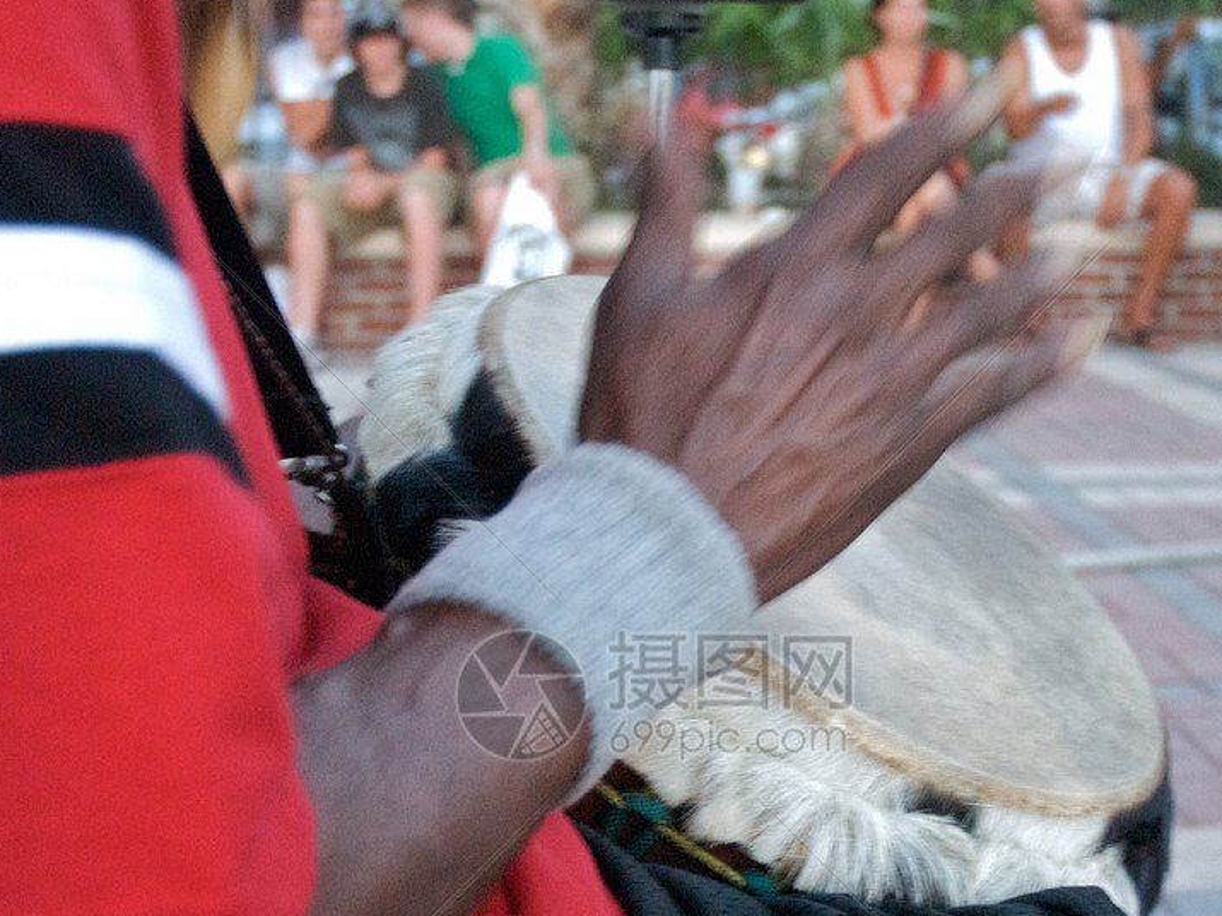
estimated depth of the djembe drum	77.6 centimeters
estimated depth of the spot at pixel [764, 516]	58.6 centimeters
estimated depth of the spot at pixel [840, 436]	58.8 centimeters
estimated depth of the drum head at [899, 624]	87.3 centimeters
estimated depth of the spot at pixel [684, 539]	57.3 centimeters
estimated depth of the spot at pixel [41, 648]	49.3 centimeters
